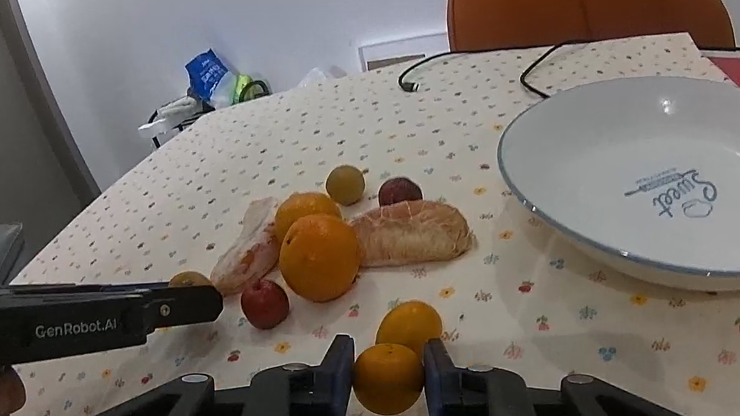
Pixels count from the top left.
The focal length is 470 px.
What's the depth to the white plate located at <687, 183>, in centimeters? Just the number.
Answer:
22.2
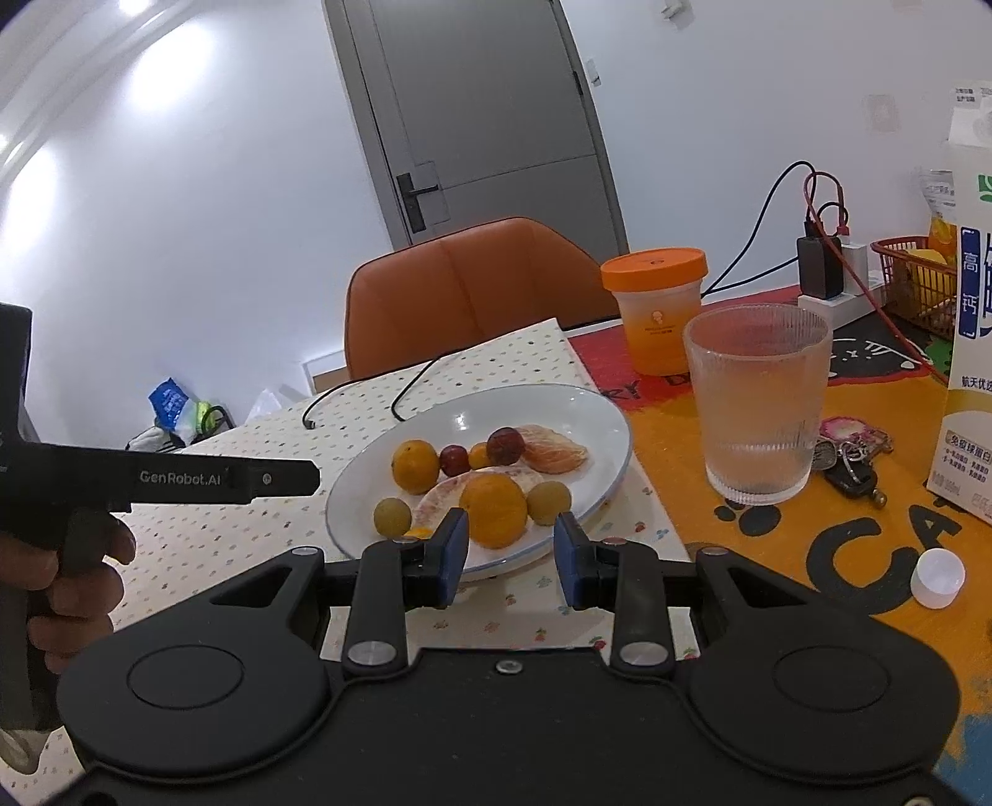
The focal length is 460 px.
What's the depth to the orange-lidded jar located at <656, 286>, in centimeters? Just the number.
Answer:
36.6
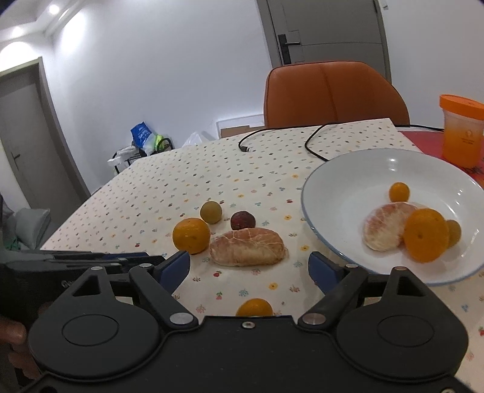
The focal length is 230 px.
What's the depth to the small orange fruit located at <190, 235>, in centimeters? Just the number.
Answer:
20.6
